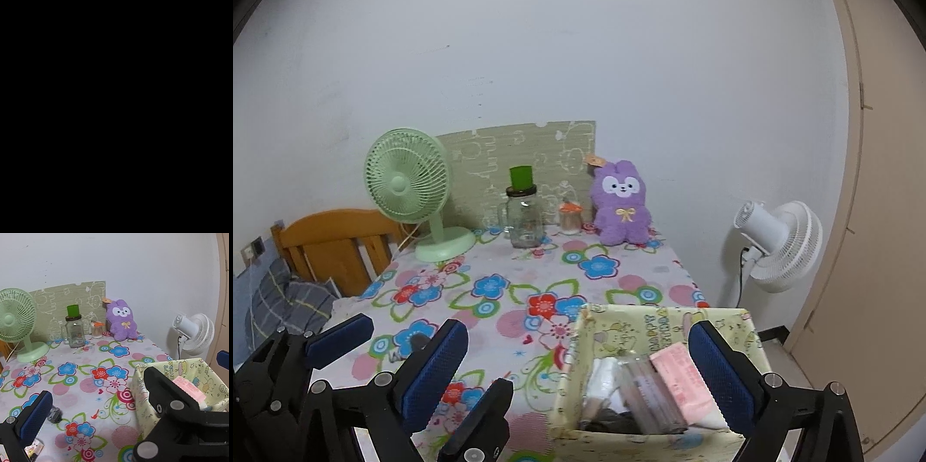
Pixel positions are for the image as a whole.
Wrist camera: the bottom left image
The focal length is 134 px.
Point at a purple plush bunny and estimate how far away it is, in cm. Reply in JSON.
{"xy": [123, 321], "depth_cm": 61.0}
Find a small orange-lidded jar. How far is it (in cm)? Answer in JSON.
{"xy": [96, 328], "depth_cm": 63.8}
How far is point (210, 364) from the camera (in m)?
1.07
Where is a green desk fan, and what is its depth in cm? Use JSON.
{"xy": [11, 317], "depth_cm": 36.5}
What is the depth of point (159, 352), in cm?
52.3
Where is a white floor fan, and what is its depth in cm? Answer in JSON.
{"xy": [194, 332], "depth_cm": 68.2}
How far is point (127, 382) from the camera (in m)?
0.39
